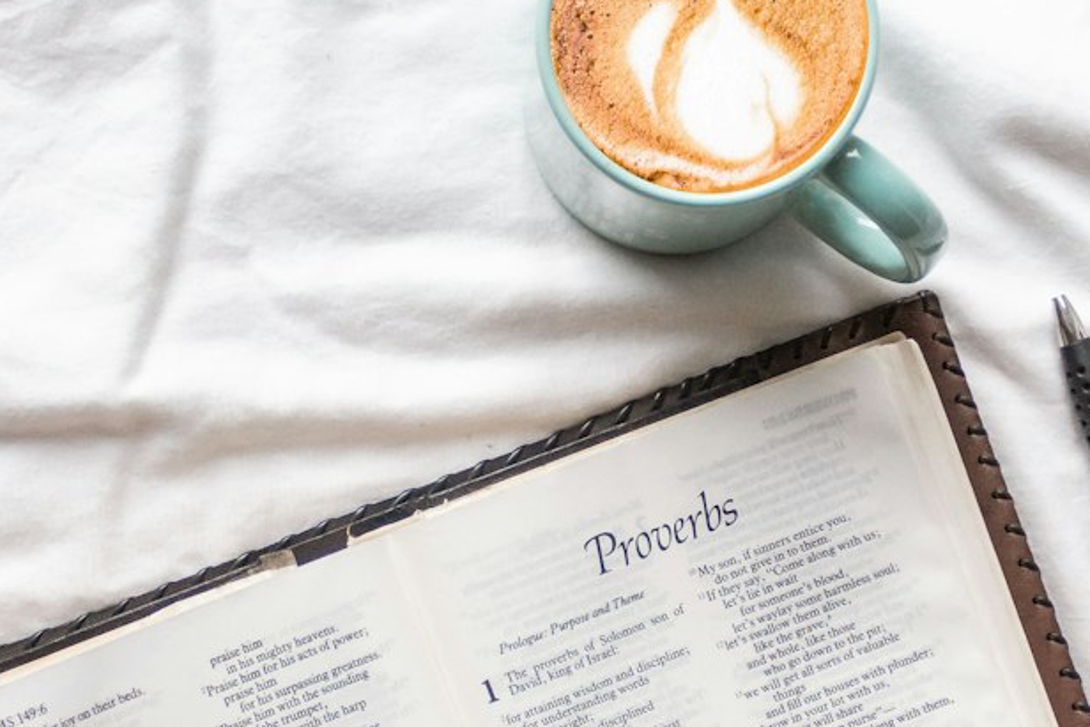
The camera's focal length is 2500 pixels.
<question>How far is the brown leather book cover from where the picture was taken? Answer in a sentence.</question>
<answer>That's 27.1 in.</answer>
